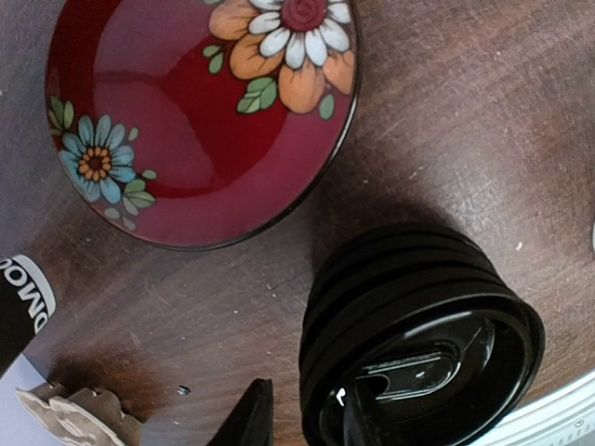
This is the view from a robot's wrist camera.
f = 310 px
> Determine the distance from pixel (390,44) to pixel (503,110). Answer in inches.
2.2in
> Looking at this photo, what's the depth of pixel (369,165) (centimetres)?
13.1cm
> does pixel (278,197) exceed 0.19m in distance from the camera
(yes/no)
no
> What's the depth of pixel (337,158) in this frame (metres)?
0.132m
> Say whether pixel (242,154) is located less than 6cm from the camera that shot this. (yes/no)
no
